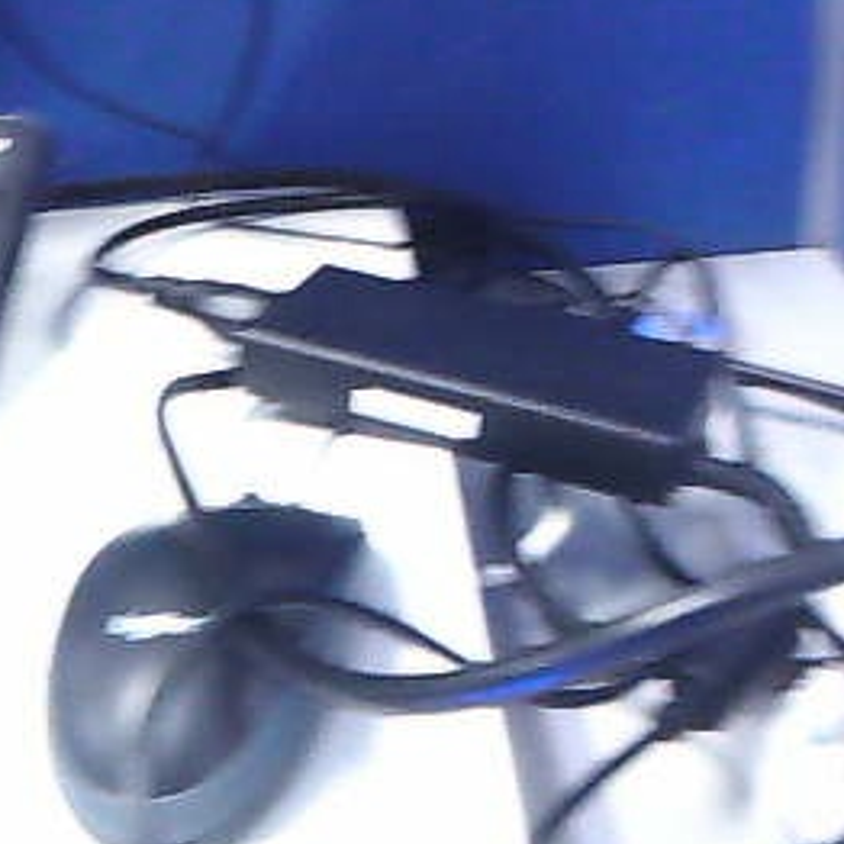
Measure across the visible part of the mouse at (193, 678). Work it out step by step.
Actual size ≈ 5.3 cm
Opposite edges: (55, 645), (322, 709)
Apparent size = √((322 - 55)² + (709 - 645)²) = 275 px
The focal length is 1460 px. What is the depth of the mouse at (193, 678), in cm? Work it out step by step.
Distance from the camera = focal length · actual size / apparent size = 1460 · 5.3 / 275 = 28.1 cm
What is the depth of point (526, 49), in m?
0.648
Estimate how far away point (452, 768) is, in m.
0.283
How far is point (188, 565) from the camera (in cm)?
29.6
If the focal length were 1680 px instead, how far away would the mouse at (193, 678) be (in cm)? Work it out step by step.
Distance from the camera = focal length · actual size / apparent size = 1680 · 5.3 / 275 = 32.4 cm
